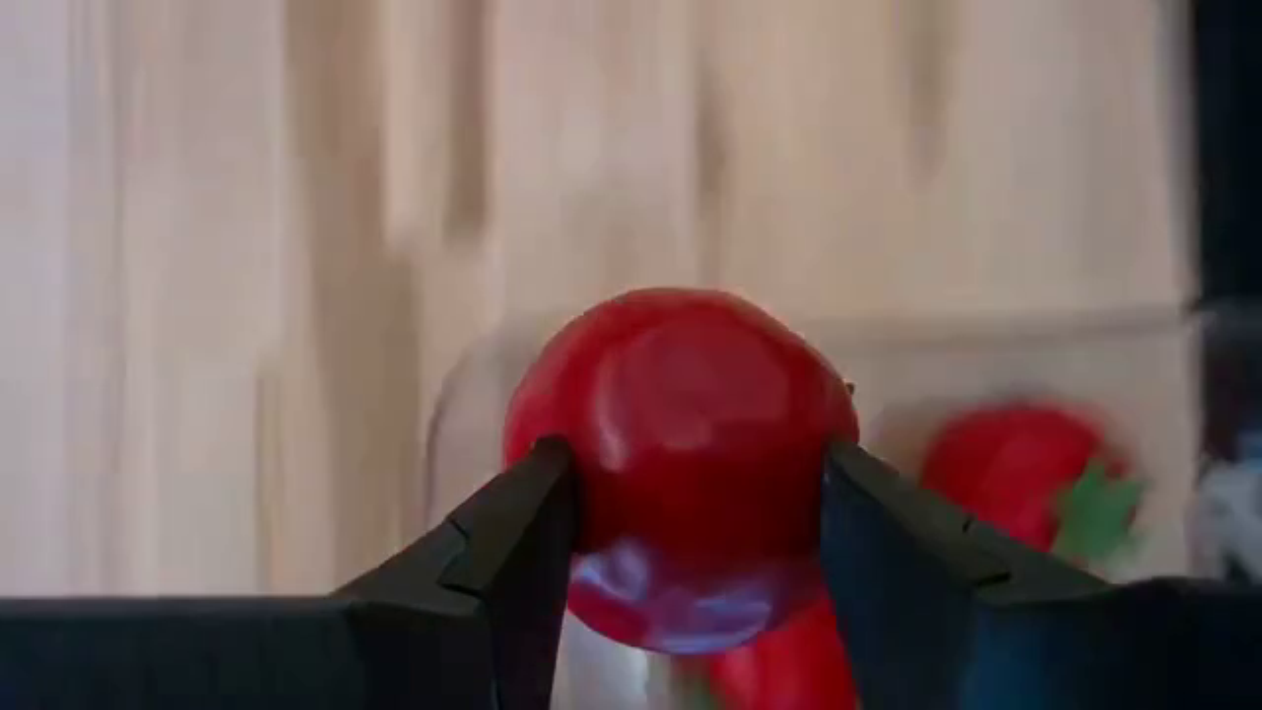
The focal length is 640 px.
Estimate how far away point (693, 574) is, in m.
0.094
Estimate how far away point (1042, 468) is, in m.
0.233
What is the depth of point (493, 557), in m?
0.065
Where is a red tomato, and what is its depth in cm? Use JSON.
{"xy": [695, 401], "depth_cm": 9.5}
